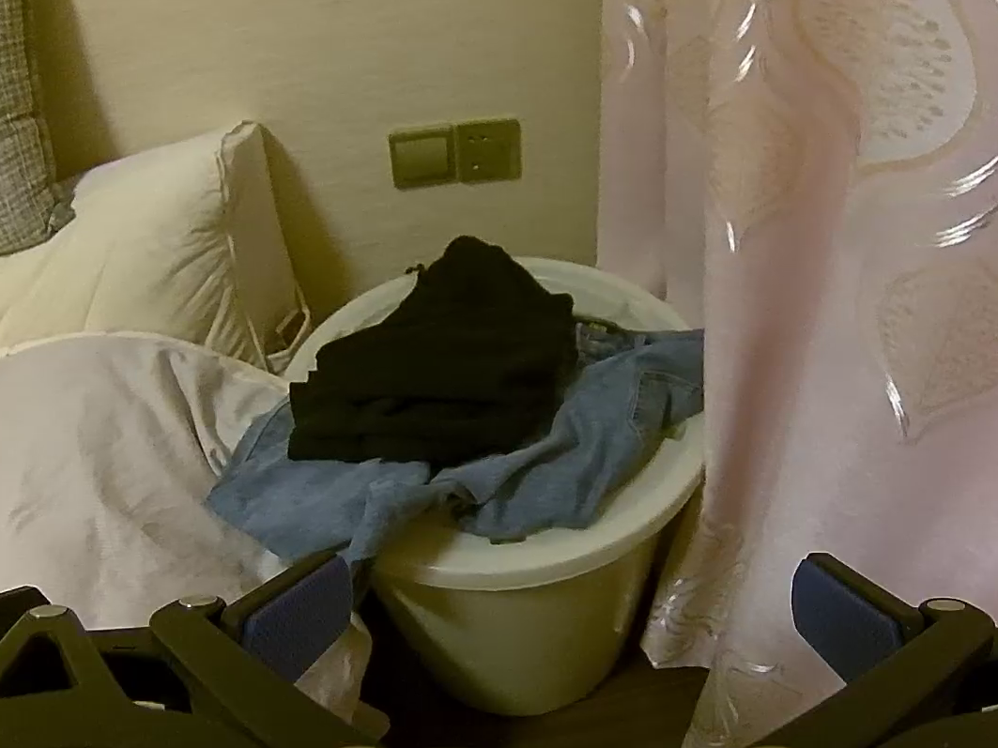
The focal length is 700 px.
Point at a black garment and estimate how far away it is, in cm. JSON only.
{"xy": [460, 377], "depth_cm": 54.0}
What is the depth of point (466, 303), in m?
0.648
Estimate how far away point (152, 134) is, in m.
0.606
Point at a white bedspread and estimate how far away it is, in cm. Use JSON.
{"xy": [58, 466], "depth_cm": 44.1}
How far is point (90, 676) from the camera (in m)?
0.061
